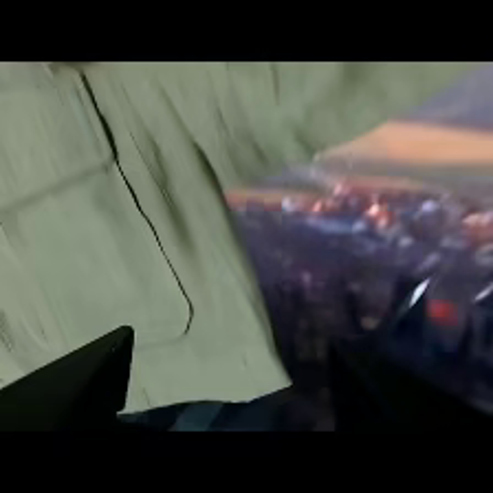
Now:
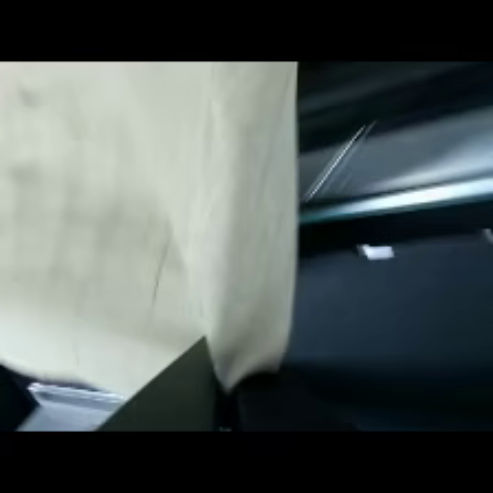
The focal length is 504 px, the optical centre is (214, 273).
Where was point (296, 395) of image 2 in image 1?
on the gripper
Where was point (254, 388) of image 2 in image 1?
on the gripper
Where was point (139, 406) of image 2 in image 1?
on the gripper
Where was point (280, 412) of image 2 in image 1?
on the gripper
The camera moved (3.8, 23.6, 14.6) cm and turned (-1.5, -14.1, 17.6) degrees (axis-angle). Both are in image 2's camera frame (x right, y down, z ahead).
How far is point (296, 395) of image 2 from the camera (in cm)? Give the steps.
Same point in image 1: it moves with the camera, so can't triangulate
Depth by eye: about 11.4 cm
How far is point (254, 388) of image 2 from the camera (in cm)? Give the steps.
Same point in image 1: it moves with the camera, so can't triangulate
Depth by eye: about 11.8 cm
